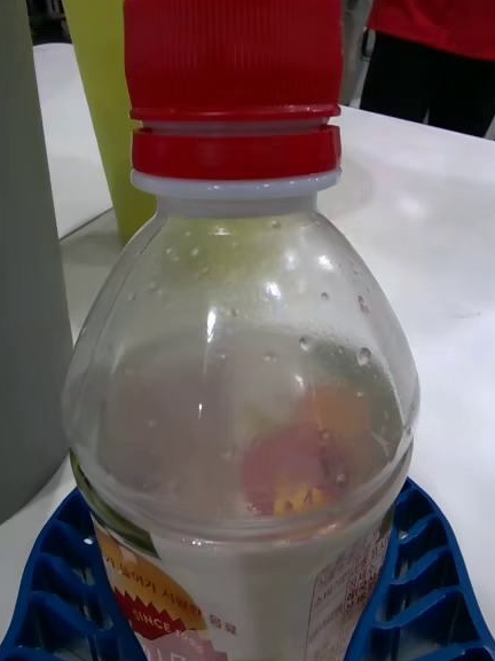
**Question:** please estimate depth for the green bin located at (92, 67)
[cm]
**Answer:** Approx. 29.9 cm

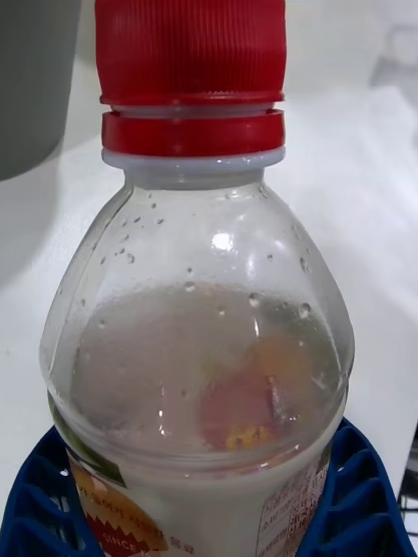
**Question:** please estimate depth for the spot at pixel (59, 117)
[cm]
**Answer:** Approx. 32.5 cm

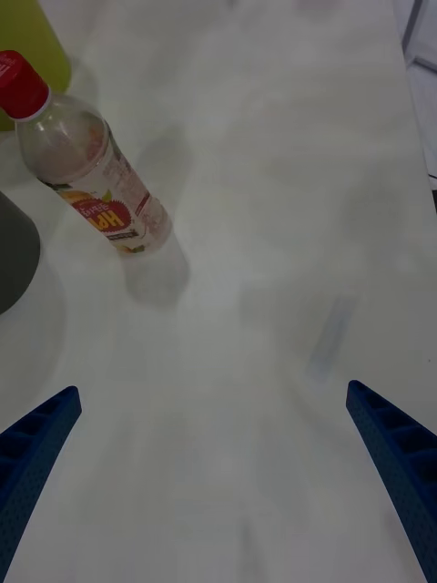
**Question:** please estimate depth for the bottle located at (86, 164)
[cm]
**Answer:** Approx. 25.7 cm

